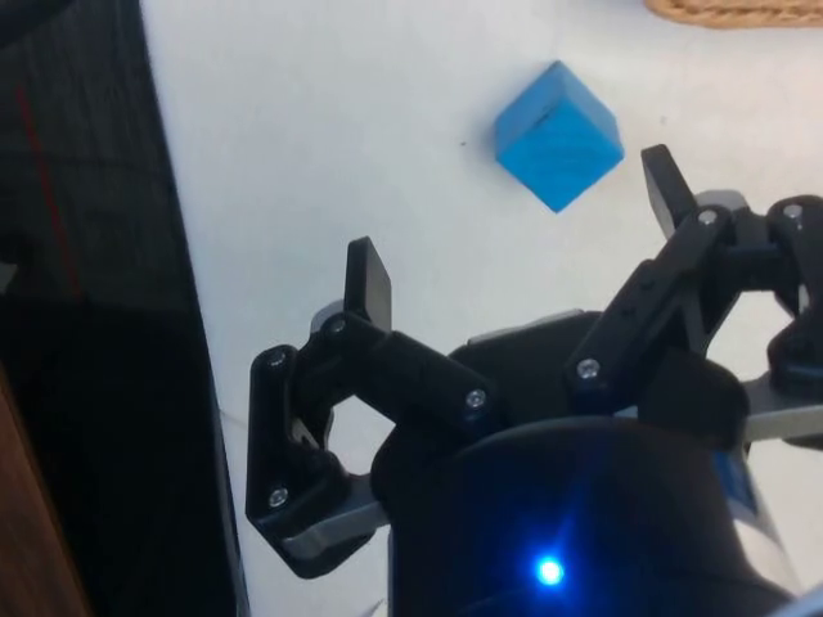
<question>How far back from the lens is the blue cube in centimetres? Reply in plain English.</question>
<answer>The depth is 40.6 cm.</answer>
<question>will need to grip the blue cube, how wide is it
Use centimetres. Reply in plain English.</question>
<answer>It measures about 6.7 cm.</answer>
